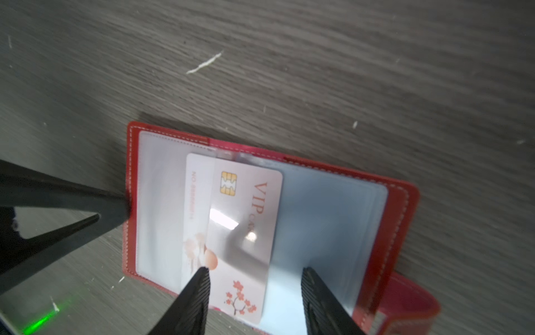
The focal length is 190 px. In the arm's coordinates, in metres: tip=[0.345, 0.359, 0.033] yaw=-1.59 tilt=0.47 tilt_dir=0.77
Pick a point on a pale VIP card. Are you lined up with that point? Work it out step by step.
Pale VIP card: at (246, 220)
Where the gripper would land: (265, 269)
Offset right in the picture ≈ -0.010 m
Offset up in the picture ≈ 0.025 m
Picture right, in the arm's axes = (cos(yaw), sin(yaw)) = (cos(-1.59), sin(-1.59)) = (-0.019, -1.000)
Picture up, in the arm's axes = (-sin(yaw), cos(yaw)) = (1.000, -0.019)
Move = offset right × picture right + offset up × picture up = -0.010 × (-0.019, -1.000) + 0.025 × (1.000, -0.019) = (0.025, 0.010) m
New position = tip + move = (0.345, 0.359) + (0.025, 0.010) = (0.370, 0.369) m
Length of the move = √(0.025² + 0.010²) = 0.027 m
Lined up (within 0.02 m)? 0.027 ≥ 0.02, so no
